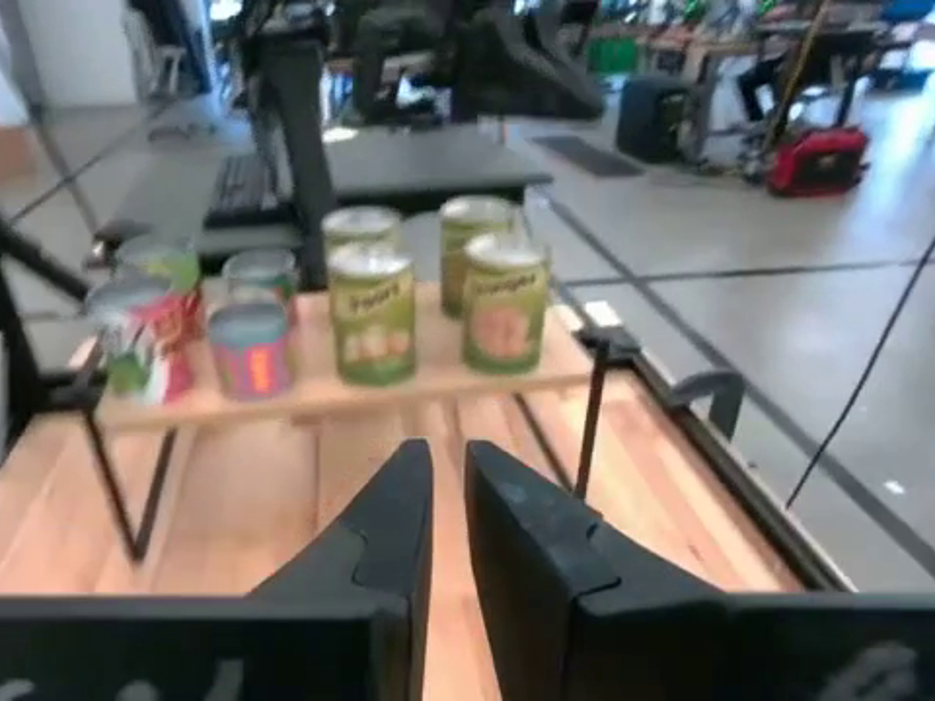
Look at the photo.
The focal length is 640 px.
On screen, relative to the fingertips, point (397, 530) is lower.
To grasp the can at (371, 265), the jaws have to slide left.
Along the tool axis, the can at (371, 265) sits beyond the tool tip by 36.4 cm.
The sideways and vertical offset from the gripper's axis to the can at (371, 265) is 2.8 cm left and 4.6 cm down.
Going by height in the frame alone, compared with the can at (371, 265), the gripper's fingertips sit lower.
